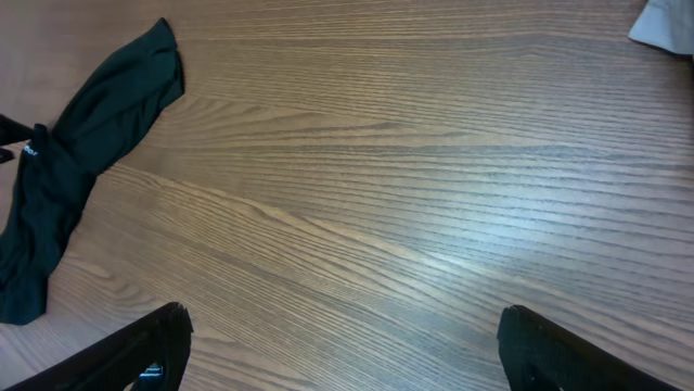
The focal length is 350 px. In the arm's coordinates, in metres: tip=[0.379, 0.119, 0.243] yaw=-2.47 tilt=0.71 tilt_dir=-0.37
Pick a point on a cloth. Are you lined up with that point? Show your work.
Cloth: pixel (664, 27)
Spot straight below the gripper: (454, 274)
Gap right in the picture ~ 0.170 m
Gap up in the picture ~ 0.195 m
Picture right, in the arm's axes = (cos(yaw), sin(yaw)) = (cos(-2.47), sin(-2.47)) = (-0.783, -0.622)
Picture up, in the arm's axes = (-sin(yaw), cos(yaw)) = (0.622, -0.783)
Move = gap right * picture right + gap up * picture up = 0.170 * (-0.783, -0.622) + 0.195 * (0.622, -0.783) = (-0.012, -0.258) m
Target = tip + move = (0.379, 0.119) + (-0.012, -0.258) = (0.367, -0.139) m
Length of the move = sqrt((-0.012)**2 + (-0.258)**2) = 0.258 m
Lined up (within 0.02 m)? 0.258 >= 0.02, so no
